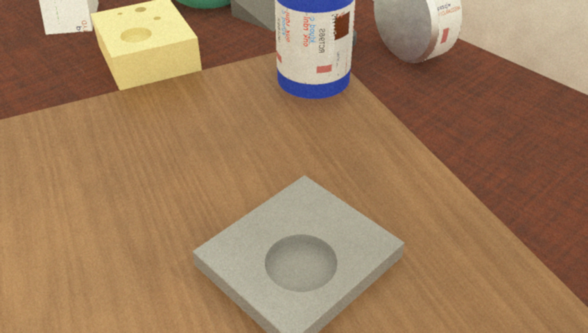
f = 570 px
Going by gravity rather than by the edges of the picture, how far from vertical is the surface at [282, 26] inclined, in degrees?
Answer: 0
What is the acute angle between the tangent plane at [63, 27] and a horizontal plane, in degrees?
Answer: 66
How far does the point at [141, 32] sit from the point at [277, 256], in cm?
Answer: 27.6
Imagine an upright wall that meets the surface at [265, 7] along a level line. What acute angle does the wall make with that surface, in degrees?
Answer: 70
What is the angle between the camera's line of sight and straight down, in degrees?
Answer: 48
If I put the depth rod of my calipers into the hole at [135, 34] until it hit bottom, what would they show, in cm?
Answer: 0.7
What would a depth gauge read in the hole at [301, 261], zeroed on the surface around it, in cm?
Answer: 0.8
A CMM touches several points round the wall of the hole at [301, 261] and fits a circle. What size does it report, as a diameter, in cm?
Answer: 4.3
